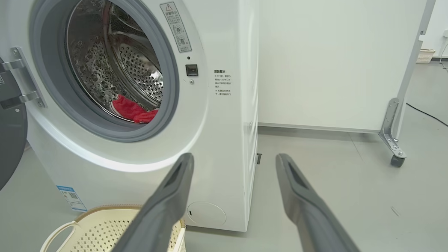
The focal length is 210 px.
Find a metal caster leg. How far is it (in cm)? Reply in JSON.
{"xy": [398, 158], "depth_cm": 78.3}
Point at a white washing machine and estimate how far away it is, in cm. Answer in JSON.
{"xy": [177, 38], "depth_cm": 34.9}
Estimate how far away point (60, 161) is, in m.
0.54
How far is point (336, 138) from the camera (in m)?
1.00
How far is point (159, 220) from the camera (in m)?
0.07
